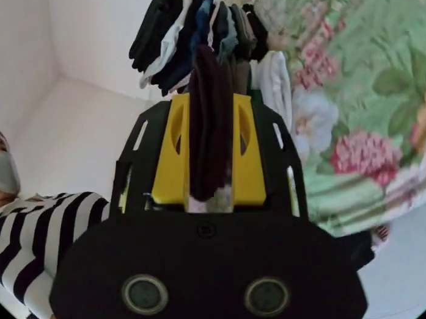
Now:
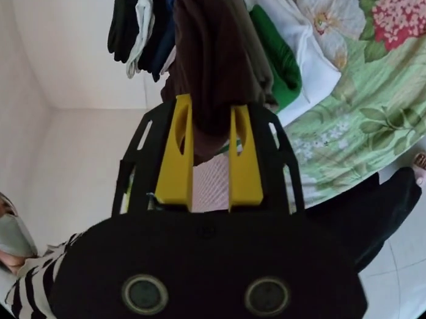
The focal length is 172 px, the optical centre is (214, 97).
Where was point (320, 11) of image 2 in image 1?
[304, 116]
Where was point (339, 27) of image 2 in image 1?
[310, 138]
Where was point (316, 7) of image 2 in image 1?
[302, 111]
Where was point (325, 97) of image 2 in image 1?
hidden
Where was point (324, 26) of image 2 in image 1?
[301, 130]
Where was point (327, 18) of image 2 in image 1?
[306, 125]
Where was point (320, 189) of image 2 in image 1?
hidden
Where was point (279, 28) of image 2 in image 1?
hidden
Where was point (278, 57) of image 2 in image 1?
hidden
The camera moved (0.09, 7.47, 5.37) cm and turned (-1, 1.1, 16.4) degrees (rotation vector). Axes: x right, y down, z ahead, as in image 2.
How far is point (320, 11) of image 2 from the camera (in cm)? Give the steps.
Match in image 1: (304, 116)
Lens distortion: too large to triangulate
Depth by eye: about 14.1 cm
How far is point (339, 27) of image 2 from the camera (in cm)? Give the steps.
Match in image 1: (310, 138)
Lens distortion: too large to triangulate
Depth by eye: about 12.6 cm
